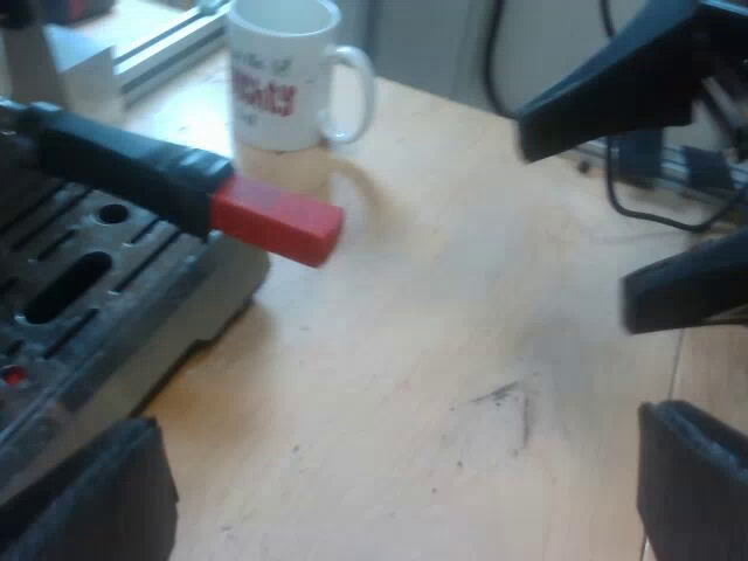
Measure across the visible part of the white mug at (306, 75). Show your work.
Real size: about 10.5 cm
Edges: (231, 75), (373, 75)
Apparent size = 373 - 231 = 142 px
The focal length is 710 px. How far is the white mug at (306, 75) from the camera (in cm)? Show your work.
Distance = focal length * real size / apparent size = 710 * 10.5 / 142 = 52.5 cm
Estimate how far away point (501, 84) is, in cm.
130.2
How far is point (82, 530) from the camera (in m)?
0.089
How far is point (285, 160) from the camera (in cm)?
54.9
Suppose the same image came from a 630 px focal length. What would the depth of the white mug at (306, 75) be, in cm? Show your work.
Distance = focal length * real size / apparent size = 630 * 10.5 / 142 = 46.6 cm
